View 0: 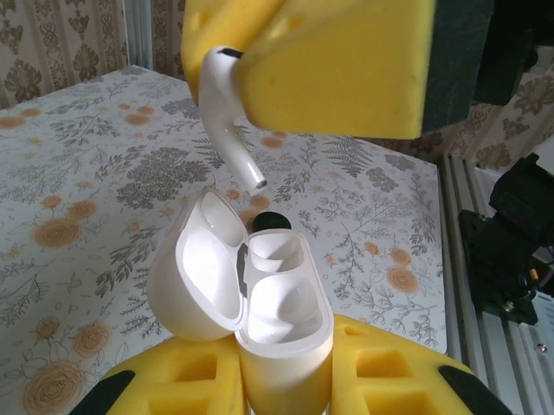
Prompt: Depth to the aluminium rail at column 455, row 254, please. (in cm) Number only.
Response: 46.9

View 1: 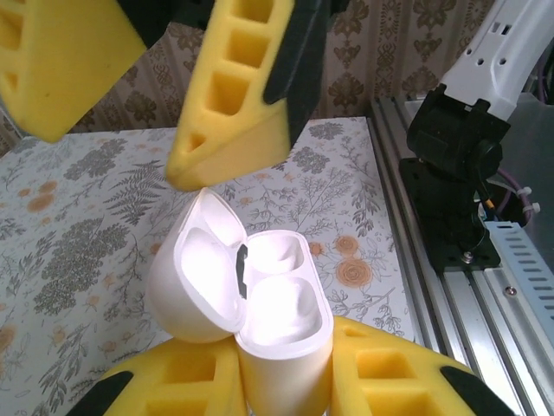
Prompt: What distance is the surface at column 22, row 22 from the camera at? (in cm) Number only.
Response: 9.6

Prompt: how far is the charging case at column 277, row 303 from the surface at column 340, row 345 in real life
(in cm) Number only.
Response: 1.6

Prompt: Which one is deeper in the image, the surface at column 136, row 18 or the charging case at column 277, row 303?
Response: surface at column 136, row 18

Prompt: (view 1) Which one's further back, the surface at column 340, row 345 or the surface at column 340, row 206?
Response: surface at column 340, row 206

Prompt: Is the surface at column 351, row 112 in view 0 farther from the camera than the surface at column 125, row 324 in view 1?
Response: No

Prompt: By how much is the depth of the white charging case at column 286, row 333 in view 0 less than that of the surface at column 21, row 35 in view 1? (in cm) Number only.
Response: 2.8

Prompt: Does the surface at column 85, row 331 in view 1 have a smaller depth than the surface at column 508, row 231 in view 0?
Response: Yes

